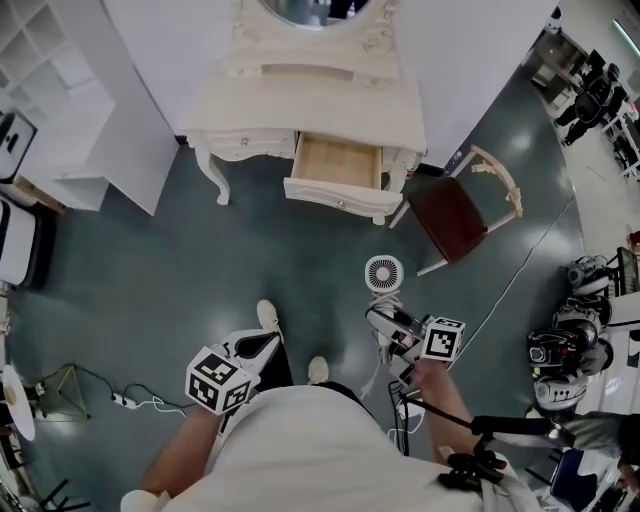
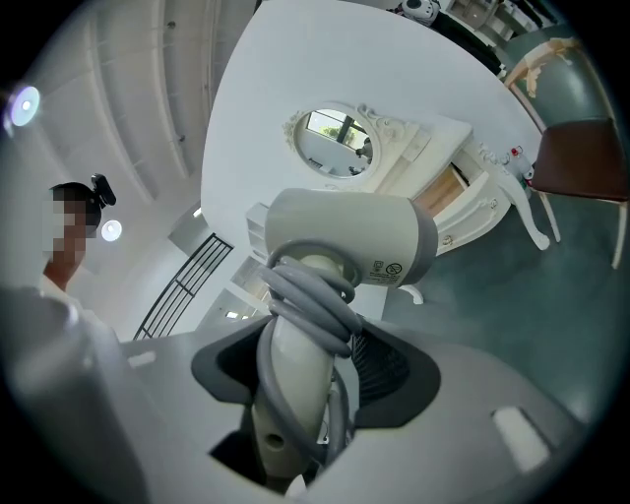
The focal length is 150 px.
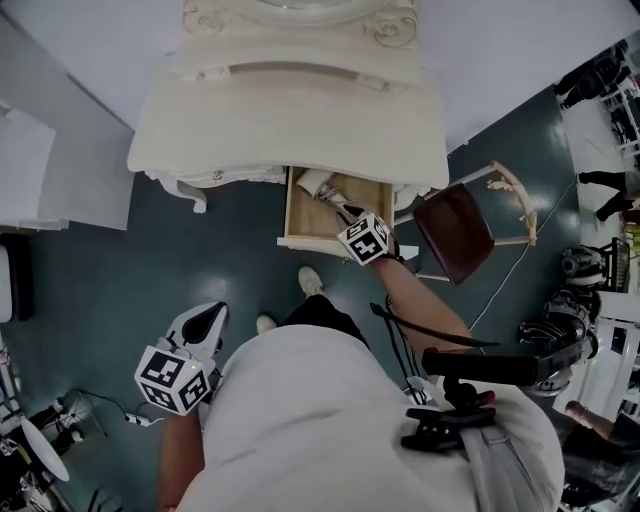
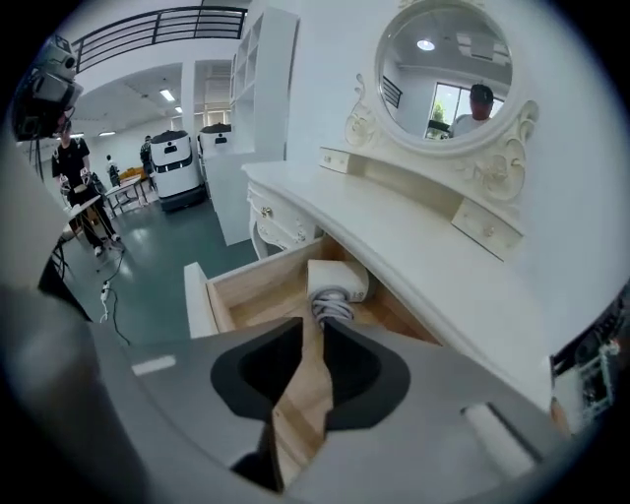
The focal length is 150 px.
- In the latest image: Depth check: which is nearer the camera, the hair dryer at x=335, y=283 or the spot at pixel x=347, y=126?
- the hair dryer at x=335, y=283
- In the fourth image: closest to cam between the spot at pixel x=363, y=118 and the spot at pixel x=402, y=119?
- the spot at pixel x=402, y=119
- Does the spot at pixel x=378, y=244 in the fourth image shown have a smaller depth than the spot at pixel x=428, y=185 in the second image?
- yep
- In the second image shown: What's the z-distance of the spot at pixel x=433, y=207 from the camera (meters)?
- 0.55 m
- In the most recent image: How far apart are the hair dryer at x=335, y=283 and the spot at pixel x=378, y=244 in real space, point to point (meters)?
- 0.09 m
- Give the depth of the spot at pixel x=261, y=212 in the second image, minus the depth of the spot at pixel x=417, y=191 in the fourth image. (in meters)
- 1.34 m
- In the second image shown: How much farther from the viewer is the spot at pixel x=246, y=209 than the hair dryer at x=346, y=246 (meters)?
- 1.90 m
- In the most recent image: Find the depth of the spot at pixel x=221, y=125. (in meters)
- 1.55 m
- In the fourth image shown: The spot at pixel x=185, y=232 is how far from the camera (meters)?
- 1.36 m
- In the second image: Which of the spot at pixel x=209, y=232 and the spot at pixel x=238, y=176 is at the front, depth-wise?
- the spot at pixel x=238, y=176
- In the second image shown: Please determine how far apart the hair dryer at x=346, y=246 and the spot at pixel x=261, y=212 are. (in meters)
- 1.79 m
